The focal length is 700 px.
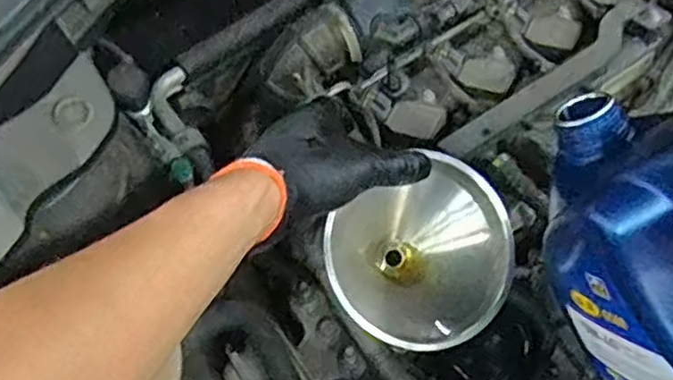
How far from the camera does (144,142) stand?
2.237ft

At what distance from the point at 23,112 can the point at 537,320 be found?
45.6 centimetres

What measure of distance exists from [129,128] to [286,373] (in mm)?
275

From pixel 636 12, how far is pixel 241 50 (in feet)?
1.430

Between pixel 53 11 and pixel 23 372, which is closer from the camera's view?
pixel 23 372

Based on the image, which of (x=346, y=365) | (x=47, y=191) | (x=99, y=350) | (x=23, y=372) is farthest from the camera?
(x=346, y=365)

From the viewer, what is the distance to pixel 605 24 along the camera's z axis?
2.235 feet

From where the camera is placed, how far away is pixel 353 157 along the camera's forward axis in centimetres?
47.2

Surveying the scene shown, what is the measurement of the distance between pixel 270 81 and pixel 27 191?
1.151ft

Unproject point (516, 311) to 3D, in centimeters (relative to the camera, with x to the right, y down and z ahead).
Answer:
(16.2, 10.9, 62.8)

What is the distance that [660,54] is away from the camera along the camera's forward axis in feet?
2.315

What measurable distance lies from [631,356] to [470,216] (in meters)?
0.166

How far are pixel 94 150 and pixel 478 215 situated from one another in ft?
0.978

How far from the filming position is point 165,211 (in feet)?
1.281

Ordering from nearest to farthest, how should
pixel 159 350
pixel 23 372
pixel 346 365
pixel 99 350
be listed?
1. pixel 23 372
2. pixel 99 350
3. pixel 159 350
4. pixel 346 365

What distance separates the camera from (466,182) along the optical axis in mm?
547

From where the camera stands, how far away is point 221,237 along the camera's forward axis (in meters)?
0.400

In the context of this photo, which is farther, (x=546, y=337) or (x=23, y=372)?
(x=546, y=337)

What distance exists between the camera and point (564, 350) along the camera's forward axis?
24.24 inches

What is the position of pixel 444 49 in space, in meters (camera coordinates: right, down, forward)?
(0.109, -0.141, 0.704)

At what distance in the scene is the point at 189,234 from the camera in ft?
1.262

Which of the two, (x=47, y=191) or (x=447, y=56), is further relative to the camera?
(x=447, y=56)

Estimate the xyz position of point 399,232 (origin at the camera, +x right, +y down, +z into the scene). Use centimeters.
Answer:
(5.2, 3.6, 58.0)
